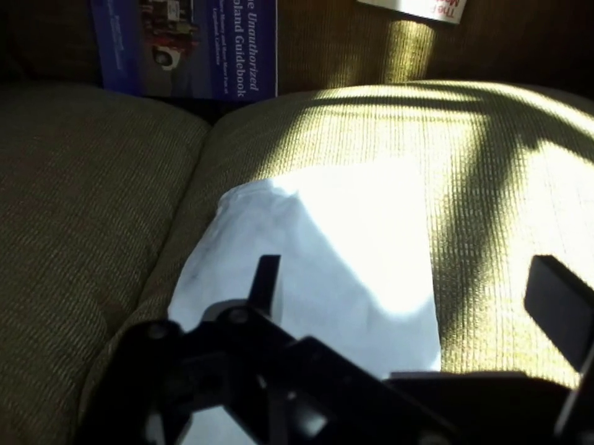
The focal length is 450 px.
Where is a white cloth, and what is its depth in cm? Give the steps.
Location: (335, 217)
Opposite edges: (176, 286), (430, 265)
Span in pixels = √((430 − 176)² + (286 − 265)²) = 255 px
True span ≈ 17.9 cm
Depth = focal length × true span / span in pixels = 450 × 17.9 / 255 = 31.6 cm
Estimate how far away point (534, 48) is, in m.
0.54
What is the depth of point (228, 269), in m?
0.32
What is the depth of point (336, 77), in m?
0.57
